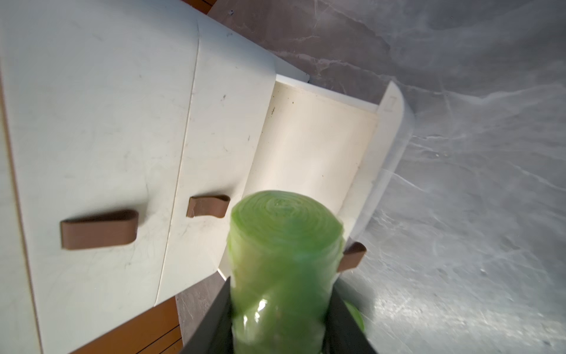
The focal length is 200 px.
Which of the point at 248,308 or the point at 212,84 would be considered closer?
the point at 248,308

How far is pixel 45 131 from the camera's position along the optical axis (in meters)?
0.093

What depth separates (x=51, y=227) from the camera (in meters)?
0.110

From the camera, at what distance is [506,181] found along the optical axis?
0.488ft

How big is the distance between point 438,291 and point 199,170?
235 mm

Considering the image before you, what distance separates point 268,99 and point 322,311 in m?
0.161

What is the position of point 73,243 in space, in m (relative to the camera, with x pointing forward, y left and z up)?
(0.118, 0.122, -0.039)

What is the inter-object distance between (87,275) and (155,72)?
0.455ft

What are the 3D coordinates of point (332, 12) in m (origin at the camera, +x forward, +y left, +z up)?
(0.223, -0.063, 0.169)

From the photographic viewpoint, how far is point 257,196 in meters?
0.092

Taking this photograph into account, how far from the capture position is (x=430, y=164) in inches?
6.95

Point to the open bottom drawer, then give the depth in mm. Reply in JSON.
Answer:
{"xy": [312, 138], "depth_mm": 249}

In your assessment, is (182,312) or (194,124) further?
(182,312)

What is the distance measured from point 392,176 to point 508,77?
4.02 inches

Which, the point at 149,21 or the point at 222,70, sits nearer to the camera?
the point at 149,21

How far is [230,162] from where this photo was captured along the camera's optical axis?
0.611ft

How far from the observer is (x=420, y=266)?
0.613ft

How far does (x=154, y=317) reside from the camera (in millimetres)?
554
